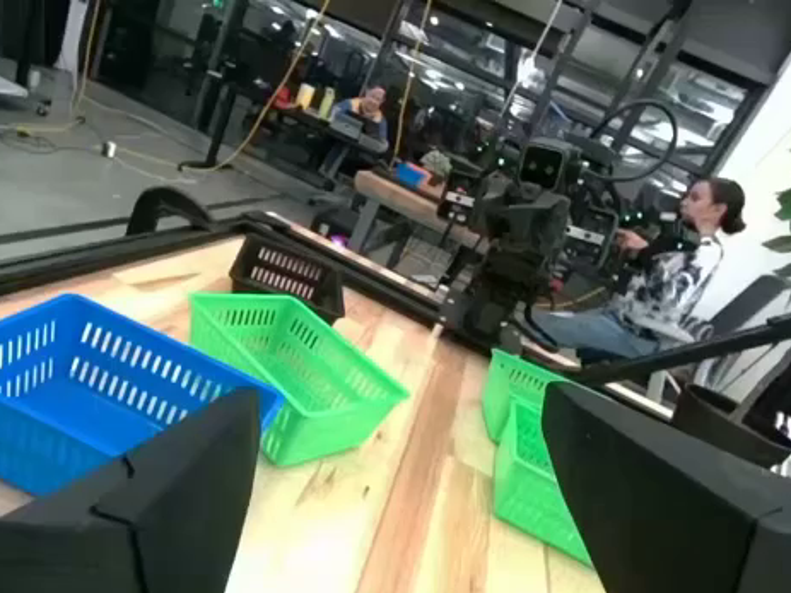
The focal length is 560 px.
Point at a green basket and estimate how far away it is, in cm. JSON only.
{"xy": [260, 332], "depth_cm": 47.7}
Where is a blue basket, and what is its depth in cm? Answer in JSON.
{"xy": [65, 383], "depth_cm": 34.9}
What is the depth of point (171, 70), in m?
4.43
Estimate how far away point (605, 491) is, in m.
0.08
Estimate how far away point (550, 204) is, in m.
0.54
